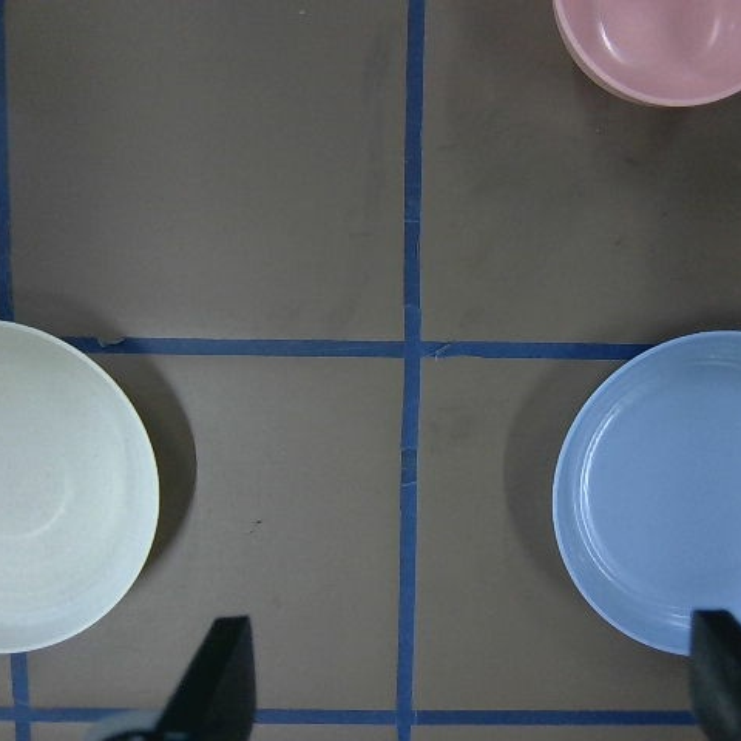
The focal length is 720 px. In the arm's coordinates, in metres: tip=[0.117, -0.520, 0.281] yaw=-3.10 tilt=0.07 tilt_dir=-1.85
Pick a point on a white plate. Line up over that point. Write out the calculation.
White plate: pixel (37, 470)
Going straight down, the gripper lands at: (425, 442)
Error right in the picture ≈ -0.238 m
Error up in the picture ≈ -0.010 m
Picture right, in the arm's axes = (cos(yaw), sin(yaw)) = (cos(-3.10), sin(-3.10)) = (-0.999, -0.042)
Picture up, in the arm's axes = (-sin(yaw), cos(yaw)) = (0.042, -0.999)
Move = error right × picture right + error up × picture up = -0.238 × (-0.999, -0.042) + (-0.010) × (0.042, -0.999) = (0.237, 0.020) m
New position = tip + move = (0.117, -0.520) + (0.237, 0.020) = (0.354, -0.500) m
Length of the move = √(0.237² + 0.020²) = 0.238 m
Lined up to begin with (within 0.02 m)? 0.238 ≥ 0.02, so no
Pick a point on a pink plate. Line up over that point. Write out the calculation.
Pink plate: pixel (659, 53)
Going straight down, the gripper lands at: (425, 442)
Error right in the picture ≈ 0.143 m
Error up in the picture ≈ 0.229 m
Picture right, in the arm's axes = (cos(yaw), sin(yaw)) = (cos(-3.10), sin(-3.10)) = (-0.999, -0.042)
Picture up, in the arm's axes = (-sin(yaw), cos(yaw)) = (0.042, -0.999)
Move = error right × picture right + error up × picture up = 0.143 × (-0.999, -0.042) + 0.229 × (0.042, -0.999) = (-0.133, -0.235) m
New position = tip + move = (0.117, -0.520) + (-0.133, -0.235) = (-0.016, -0.755) m
Length of the move = √((-0.133)² + (-0.235)²) = 0.270 m
Lined up to begin with (within 0.02 m)? 0.270 ≥ 0.02, so no
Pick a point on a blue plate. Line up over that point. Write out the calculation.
Blue plate: pixel (717, 474)
Going straight down, the gripper lands at: (425, 442)
Error right in the picture ≈ 0.183 m
Error up in the picture ≈ -0.026 m
Picture right, in the arm's axes = (cos(yaw), sin(yaw)) = (cos(-3.10), sin(-3.10)) = (-0.999, -0.042)
Picture up, in the arm's axes = (-sin(yaw), cos(yaw)) = (0.042, -0.999)
Move = error right × picture right + error up × picture up = 0.183 × (-0.999, -0.042) + (-0.026) × (0.042, -0.999) = (-0.184, 0.018) m
New position = tip + move = (0.117, -0.520) + (-0.184, 0.018) = (-0.067, -0.502) m
Length of the move = √((-0.184)² + 0.018²) = 0.185 m
Lined up to begin with (within 0.02 m)? 0.185 ≥ 0.02, so no
